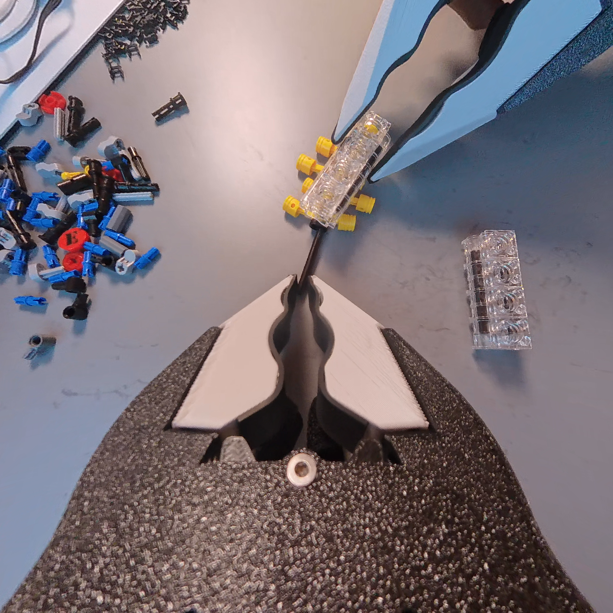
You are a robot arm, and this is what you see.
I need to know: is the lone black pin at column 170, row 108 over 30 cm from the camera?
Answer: No
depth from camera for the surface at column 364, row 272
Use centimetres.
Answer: Roughly 15.7 cm
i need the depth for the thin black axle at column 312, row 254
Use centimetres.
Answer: Roughly 15.4 cm
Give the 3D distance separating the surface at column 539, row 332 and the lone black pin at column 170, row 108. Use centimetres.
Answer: Roughly 27.4 cm
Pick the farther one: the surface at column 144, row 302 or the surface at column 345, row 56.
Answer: The surface at column 345, row 56
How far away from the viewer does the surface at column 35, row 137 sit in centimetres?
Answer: Roughly 17.2 cm
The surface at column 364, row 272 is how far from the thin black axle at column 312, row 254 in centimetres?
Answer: Roughly 3.4 cm
